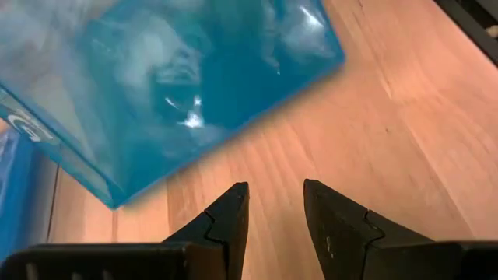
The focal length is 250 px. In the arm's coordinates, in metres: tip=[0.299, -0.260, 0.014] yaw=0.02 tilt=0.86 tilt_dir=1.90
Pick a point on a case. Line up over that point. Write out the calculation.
Case: at (179, 85)
Where the gripper would land: (287, 199)
Error right in the image ≈ -0.050 m
Error up in the image ≈ 0.060 m
Image right, in the arm's axes = (cos(yaw), sin(yaw)) = (cos(0.02), sin(0.02)) = (1.000, 0.020)
Image up, in the arm's axes = (-sin(yaw), cos(yaw)) = (-0.020, 1.000)
Move = error right × image right + error up × image up = -0.050 × (1.000, 0.020) + 0.060 × (-0.020, 1.000) = (-0.051, 0.059) m
Goal = tip + move = (0.299, -0.260) + (-0.051, 0.059) = (0.248, -0.201) m
Distance to move = √((-0.051)² + 0.059²) = 0.078 m
Lined up to begin with (within 0.02 m)? 0.078 ≥ 0.02, so no
